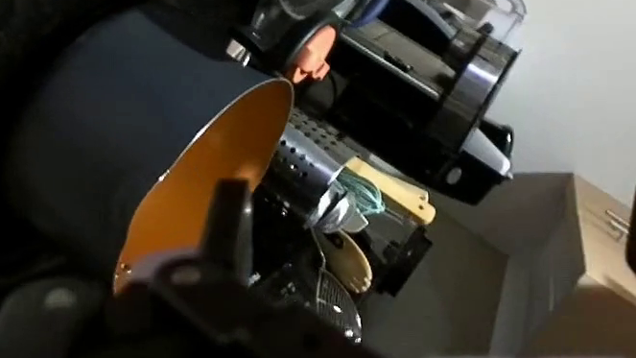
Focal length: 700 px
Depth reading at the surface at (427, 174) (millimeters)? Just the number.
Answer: 1358
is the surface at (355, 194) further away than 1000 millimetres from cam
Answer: No
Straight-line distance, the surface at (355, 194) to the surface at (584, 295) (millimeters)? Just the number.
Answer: 567
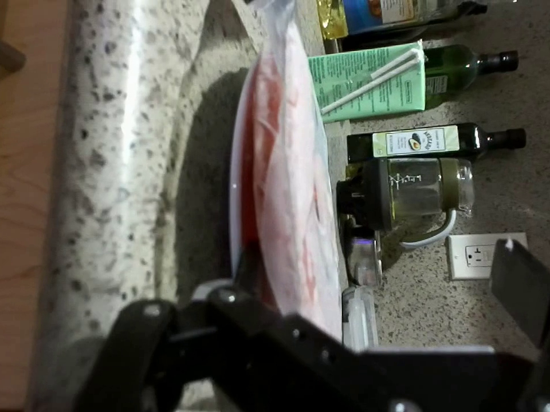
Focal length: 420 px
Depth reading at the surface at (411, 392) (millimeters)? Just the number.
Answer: 76
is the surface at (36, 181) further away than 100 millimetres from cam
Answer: Yes
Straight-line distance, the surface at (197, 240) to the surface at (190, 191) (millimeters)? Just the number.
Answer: 20
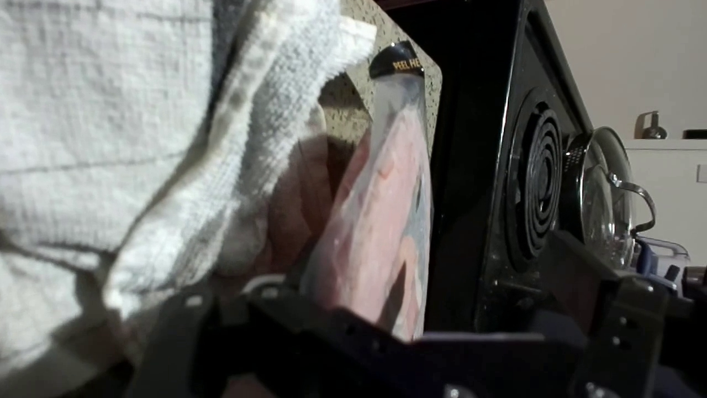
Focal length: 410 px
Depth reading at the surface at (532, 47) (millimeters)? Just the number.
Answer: 375
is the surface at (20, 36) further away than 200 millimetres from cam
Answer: No
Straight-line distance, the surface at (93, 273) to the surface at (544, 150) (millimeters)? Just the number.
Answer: 396
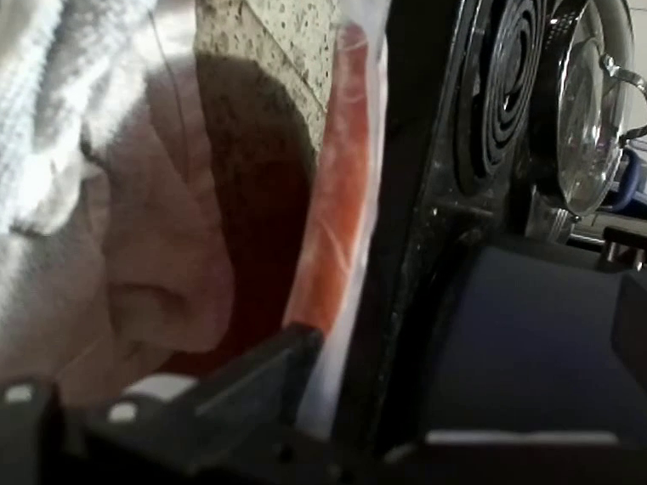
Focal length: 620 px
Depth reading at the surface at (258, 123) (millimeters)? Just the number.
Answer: 267
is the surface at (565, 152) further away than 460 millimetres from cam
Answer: Yes
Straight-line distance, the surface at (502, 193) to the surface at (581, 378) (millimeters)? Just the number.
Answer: 261
